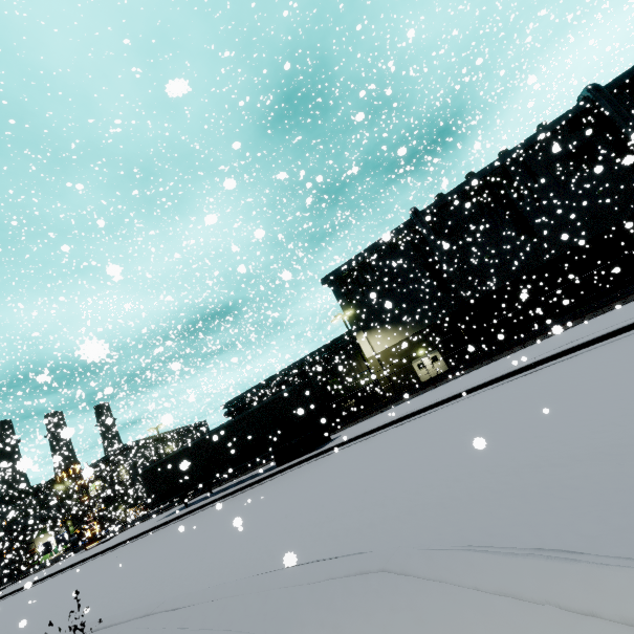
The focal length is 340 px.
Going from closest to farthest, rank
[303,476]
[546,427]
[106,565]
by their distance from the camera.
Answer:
[546,427]
[303,476]
[106,565]

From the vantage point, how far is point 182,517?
19.4 meters

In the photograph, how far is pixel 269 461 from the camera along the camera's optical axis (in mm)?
28179

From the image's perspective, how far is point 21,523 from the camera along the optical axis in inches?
2606

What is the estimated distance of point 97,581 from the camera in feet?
39.7

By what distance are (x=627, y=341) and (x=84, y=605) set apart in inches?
640

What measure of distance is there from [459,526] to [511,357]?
14.3m

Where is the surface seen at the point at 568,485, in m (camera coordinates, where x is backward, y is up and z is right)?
(-3.33, -1.71, 2.54)

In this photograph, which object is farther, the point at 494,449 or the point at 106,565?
the point at 106,565

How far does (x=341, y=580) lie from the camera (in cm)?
308

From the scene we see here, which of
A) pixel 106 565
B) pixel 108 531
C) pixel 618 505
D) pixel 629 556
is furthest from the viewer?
pixel 108 531

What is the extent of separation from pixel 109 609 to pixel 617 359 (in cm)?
1254

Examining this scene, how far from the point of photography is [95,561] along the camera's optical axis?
1977 cm

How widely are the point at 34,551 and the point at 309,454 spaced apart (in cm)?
7360

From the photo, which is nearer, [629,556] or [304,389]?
[629,556]

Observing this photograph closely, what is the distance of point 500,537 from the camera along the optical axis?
9.99 feet

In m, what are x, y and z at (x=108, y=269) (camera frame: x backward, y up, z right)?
(-4.35, 0.60, -2.68)

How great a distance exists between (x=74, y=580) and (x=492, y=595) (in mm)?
21497

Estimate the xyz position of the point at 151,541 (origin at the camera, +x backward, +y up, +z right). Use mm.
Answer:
(-16151, -10958, -8055)

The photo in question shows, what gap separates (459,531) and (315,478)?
838 centimetres

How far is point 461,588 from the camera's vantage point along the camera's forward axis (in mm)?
2220

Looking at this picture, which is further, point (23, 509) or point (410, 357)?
point (23, 509)

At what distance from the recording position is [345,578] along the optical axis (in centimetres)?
306
